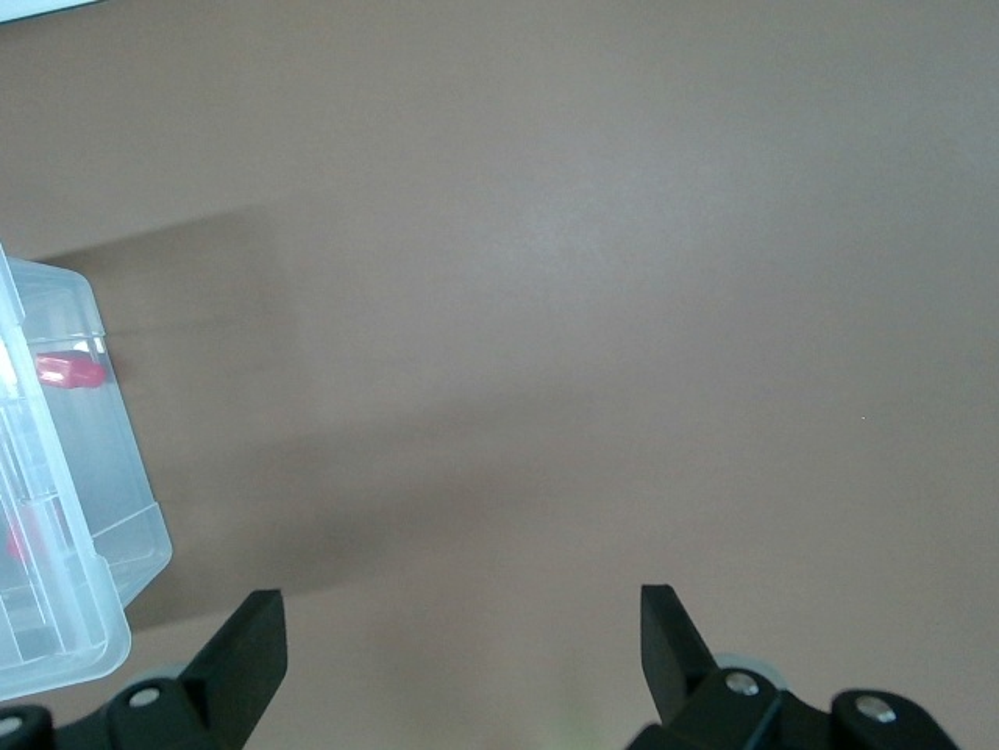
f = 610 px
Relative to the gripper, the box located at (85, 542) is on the left.
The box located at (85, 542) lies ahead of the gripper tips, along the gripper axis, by 263 mm.
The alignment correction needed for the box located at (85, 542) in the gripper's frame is 289 mm to the left and 91 mm down.
